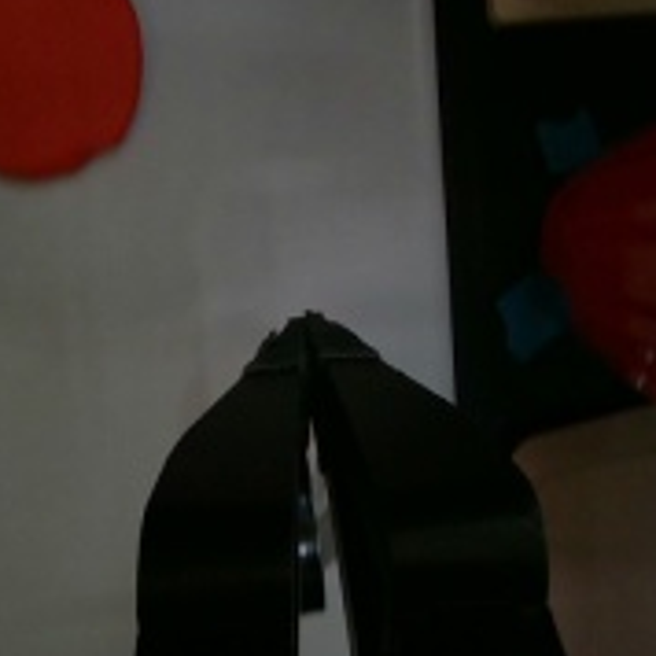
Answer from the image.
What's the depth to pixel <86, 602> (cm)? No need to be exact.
23 cm from the camera.
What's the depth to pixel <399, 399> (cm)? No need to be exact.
10 cm from the camera.
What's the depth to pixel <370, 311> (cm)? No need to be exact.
24 cm from the camera.
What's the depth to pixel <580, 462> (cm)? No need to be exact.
26 cm from the camera.
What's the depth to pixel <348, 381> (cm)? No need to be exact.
11 cm from the camera.
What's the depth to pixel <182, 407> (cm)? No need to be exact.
23 cm from the camera.
